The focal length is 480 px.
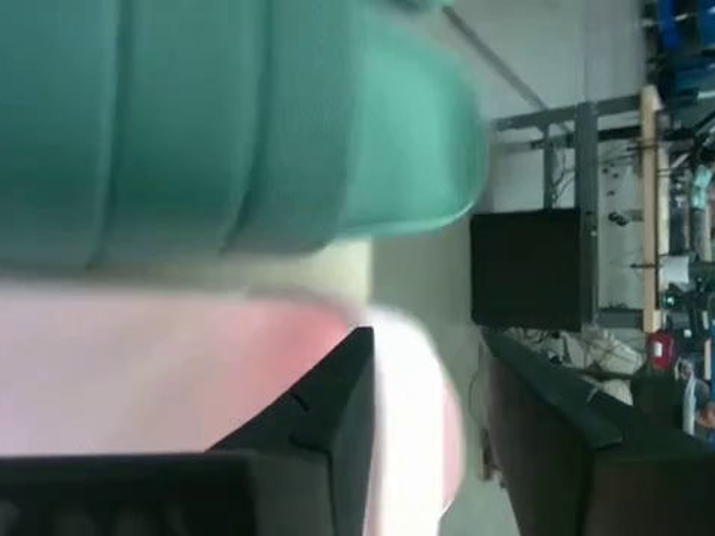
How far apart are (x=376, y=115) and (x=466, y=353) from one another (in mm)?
2431

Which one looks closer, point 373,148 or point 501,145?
point 373,148

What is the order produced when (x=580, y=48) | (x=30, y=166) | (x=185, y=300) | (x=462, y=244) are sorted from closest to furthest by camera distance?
(x=30, y=166) → (x=185, y=300) → (x=462, y=244) → (x=580, y=48)

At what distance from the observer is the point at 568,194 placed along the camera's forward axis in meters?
2.816

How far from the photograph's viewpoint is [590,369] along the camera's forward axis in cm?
272.1

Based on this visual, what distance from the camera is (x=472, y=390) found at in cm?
254.0

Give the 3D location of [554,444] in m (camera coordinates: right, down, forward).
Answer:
(0.029, 0.026, 0.068)

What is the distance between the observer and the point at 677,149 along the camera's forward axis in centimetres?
251.8

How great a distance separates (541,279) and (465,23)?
4.599 feet

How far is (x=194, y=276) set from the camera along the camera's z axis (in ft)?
0.539

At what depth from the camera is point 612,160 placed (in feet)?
8.876

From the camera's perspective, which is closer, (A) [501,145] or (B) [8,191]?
(B) [8,191]

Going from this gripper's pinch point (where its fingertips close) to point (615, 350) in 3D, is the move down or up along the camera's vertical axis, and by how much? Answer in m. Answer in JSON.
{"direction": "down", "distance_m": 0.449}

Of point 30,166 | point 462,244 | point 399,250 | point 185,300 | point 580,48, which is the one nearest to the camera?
point 30,166

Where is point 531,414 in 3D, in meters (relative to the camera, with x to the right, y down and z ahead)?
(0.028, 0.023, 0.076)

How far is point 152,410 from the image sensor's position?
6.16 inches

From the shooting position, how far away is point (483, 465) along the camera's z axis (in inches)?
103.66

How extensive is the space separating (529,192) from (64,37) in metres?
3.177

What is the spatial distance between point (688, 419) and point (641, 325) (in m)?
0.499

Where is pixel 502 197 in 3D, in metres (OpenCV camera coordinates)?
(0.849, -0.413, 2.780)

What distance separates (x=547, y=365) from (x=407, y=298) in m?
2.018

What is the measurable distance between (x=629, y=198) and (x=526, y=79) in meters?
1.073

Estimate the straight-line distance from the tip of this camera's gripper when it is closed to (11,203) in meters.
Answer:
0.099

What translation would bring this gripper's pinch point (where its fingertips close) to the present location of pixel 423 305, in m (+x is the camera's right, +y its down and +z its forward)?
(0.283, 0.153, 2.073)

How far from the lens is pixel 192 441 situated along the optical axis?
0.543 ft

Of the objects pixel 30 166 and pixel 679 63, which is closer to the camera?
pixel 30 166

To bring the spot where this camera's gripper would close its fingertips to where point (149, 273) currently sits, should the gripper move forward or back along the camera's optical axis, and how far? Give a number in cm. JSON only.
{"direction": "forward", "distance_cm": 4.6}
